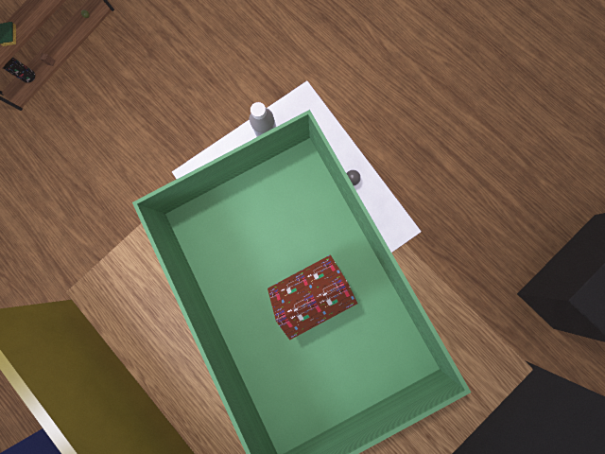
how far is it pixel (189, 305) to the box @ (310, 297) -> 24.0 cm
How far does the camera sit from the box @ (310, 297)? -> 59.3 cm
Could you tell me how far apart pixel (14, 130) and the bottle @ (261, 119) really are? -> 193.5 cm
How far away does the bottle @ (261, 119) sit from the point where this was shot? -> 64.2 cm
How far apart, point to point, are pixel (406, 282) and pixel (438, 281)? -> 15.9 cm
